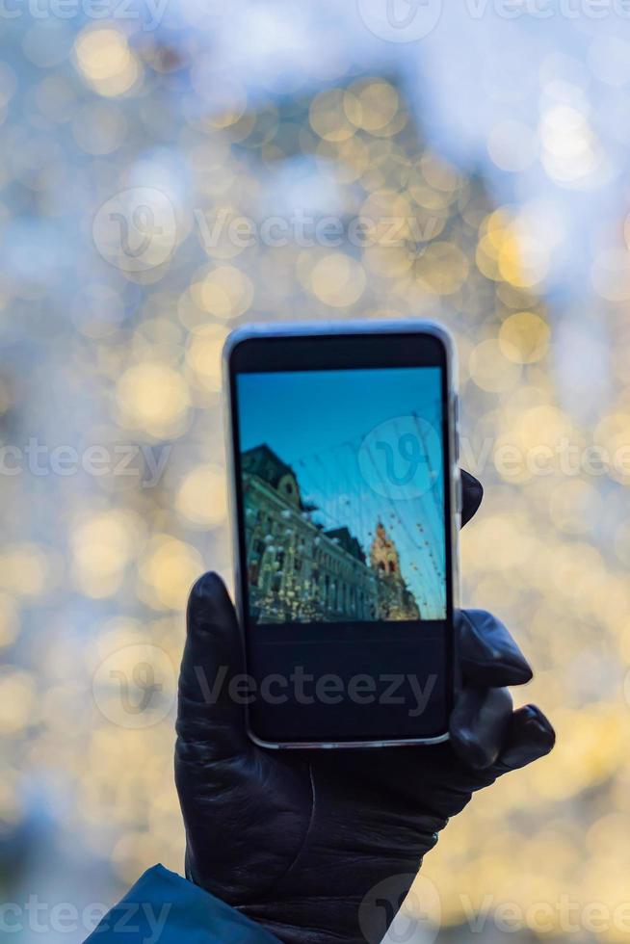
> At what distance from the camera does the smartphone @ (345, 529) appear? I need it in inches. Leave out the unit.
18.0
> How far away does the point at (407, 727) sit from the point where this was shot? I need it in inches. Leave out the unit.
18.1
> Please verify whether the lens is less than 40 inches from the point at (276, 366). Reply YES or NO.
YES
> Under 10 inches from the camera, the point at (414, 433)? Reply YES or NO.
NO
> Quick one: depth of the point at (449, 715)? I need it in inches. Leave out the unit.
18.2
